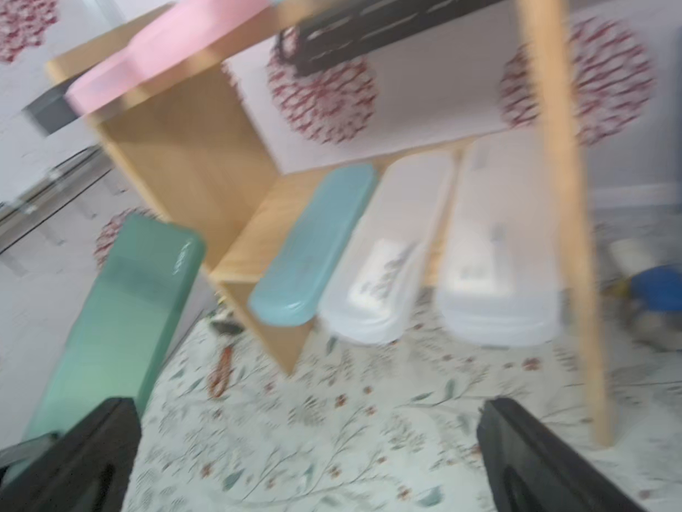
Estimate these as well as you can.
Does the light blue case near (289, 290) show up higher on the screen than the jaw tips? Yes
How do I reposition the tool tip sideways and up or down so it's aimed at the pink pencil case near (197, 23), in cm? 5.6 to the left; 8.2 up
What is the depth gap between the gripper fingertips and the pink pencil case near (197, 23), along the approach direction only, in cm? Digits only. 13.6
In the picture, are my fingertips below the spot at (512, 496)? No
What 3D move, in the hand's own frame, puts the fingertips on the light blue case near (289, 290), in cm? 2.0 to the left; 12.7 down; 21.2 forward
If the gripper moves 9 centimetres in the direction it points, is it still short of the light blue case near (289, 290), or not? Yes
